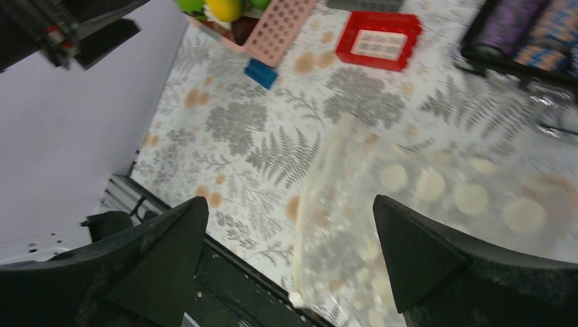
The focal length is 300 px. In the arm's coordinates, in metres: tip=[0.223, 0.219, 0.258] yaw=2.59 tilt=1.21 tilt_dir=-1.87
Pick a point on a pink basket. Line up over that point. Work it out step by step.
Pink basket: at (279, 24)
Spot straight below the gripper: (406, 226)
Offset right in the image ≈ -0.148 m
Offset up in the image ≈ 0.317 m
Image right, in the arm's axes = (cos(yaw), sin(yaw)) = (cos(2.59), sin(2.59)) = (-0.852, 0.524)
Image up, in the arm's axes = (-sin(yaw), cos(yaw)) = (-0.524, -0.852)
Move = offset right * image right + offset up * image up = -0.148 * (-0.852, 0.524) + 0.317 * (-0.524, -0.852) = (-0.040, -0.348) m
Goal = tip + move = (0.223, 0.219) + (-0.040, -0.348) = (0.183, -0.129) m
Distance to move = sqrt((-0.040)^2 + (-0.348)^2) = 0.350 m
Lined up before moving (within 0.02 m)? 0.350 >= 0.02, so no
